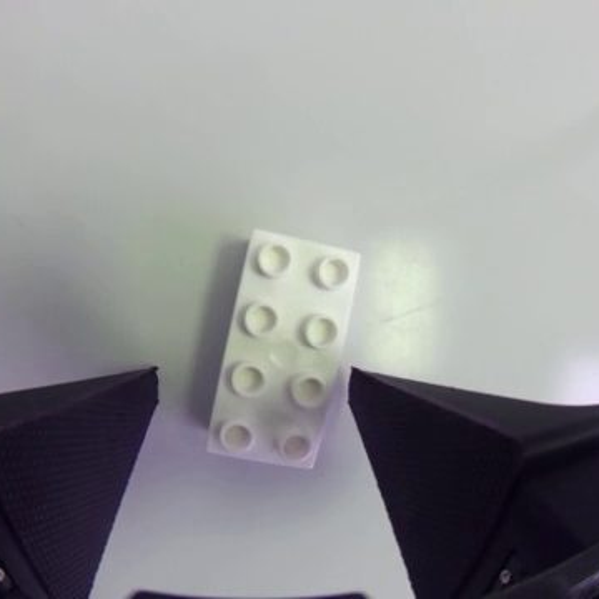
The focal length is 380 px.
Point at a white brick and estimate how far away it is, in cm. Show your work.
Pixel: (285, 348)
Endpoints: (227, 339), (341, 363)
Apparent size = sqrt((341 - 227)^2 + (363 - 339)^2) = 116 px
Actual size ≈ 3.3 cm
Depth = focal length * actual size / apparent size = 380 * 3.3 / 116 = 10.8 cm
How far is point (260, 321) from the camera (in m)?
0.105
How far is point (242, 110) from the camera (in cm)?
12.3
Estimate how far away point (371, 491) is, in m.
0.116
